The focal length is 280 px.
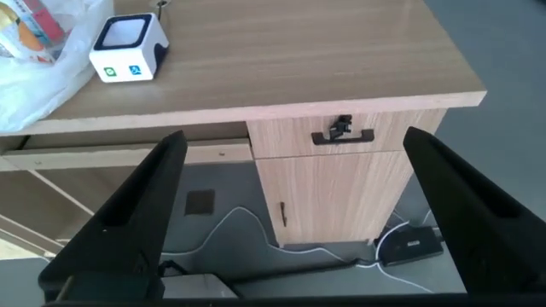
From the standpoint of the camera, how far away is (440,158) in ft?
0.330

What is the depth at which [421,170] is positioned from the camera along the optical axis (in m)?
0.108

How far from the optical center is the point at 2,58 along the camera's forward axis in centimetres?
39.5
